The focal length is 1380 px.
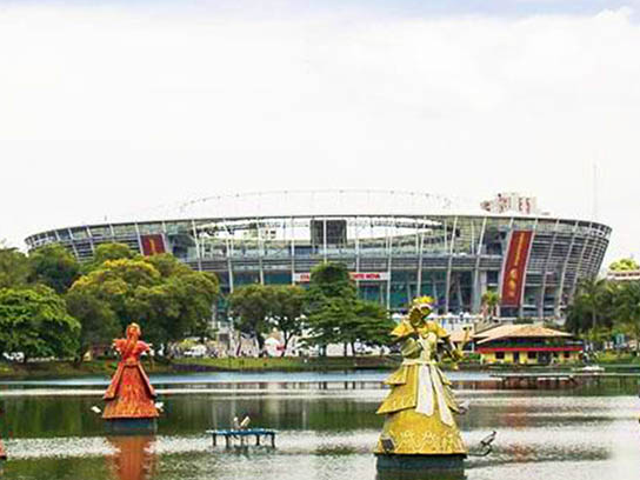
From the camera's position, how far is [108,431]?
3390 centimetres

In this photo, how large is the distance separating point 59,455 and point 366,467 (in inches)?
264

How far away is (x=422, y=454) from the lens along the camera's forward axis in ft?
75.2

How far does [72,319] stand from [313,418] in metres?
38.0

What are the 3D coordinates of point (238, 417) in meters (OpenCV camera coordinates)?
(-2.41, 5.21, 40.61)

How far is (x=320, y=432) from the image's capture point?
3377 centimetres

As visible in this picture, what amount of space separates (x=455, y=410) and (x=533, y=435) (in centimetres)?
944

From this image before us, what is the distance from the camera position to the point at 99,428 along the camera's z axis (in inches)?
1373

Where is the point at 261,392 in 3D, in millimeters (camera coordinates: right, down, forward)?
(-2509, 6550, 59349)

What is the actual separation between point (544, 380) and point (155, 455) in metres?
45.6

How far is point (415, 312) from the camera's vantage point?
75.9 ft

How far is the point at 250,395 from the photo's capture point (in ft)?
183

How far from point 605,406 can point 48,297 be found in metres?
39.0

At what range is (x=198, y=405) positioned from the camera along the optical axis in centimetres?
4787

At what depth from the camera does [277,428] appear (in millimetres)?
35411

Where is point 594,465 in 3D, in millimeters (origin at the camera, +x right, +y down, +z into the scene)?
(4923, 4046, 25009)

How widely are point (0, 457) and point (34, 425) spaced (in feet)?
46.2

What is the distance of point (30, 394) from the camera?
2235 inches
